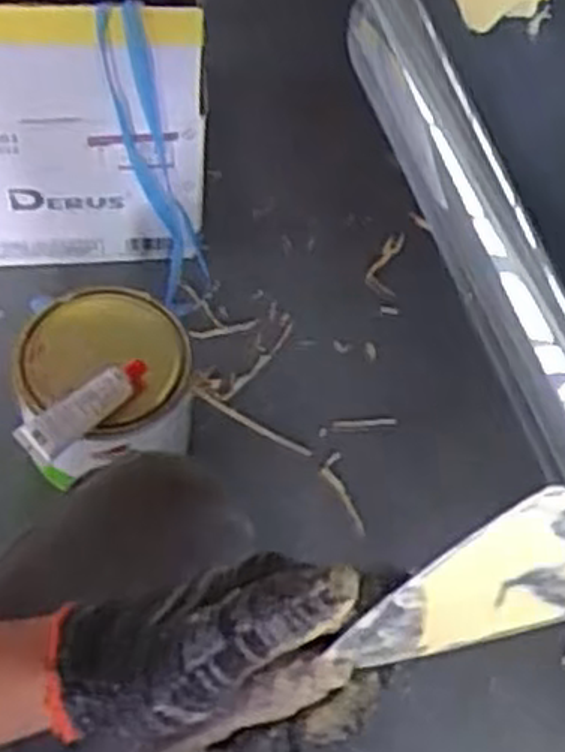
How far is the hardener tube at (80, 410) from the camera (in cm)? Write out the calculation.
Edges: (22, 445), (147, 368)
Real size ≈ 13.0 cm
Size in pixels = √((147 - 22)² + (445 - 368)²) = 147 px
Focal length ≈ 1040 px
Distance = focal length × real size / size in pixels = 1040 × 13.0 / 147 = 92.0 cm
